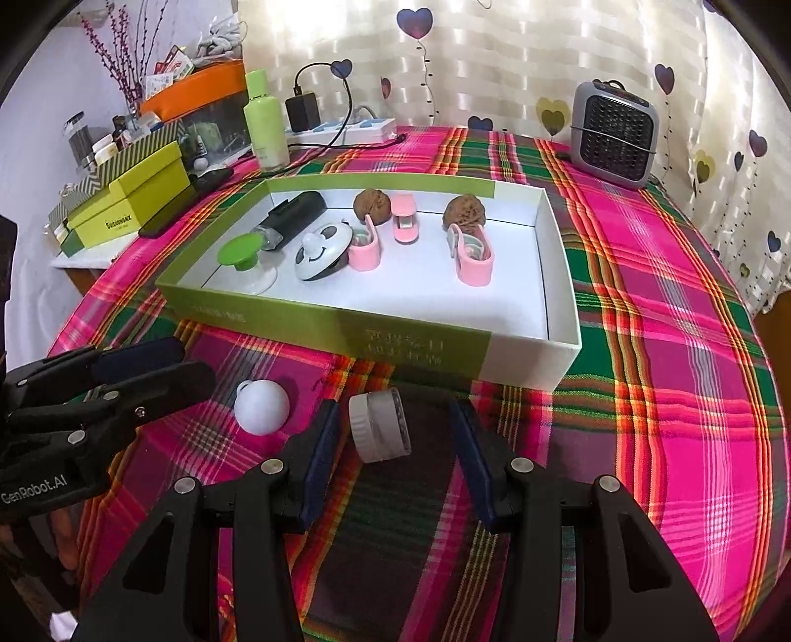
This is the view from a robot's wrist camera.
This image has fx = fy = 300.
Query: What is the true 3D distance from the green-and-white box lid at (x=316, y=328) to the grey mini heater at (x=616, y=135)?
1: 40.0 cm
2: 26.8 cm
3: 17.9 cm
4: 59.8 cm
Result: 1
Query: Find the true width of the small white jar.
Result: 2.0 cm.
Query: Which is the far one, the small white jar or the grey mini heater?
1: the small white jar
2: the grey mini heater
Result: 2
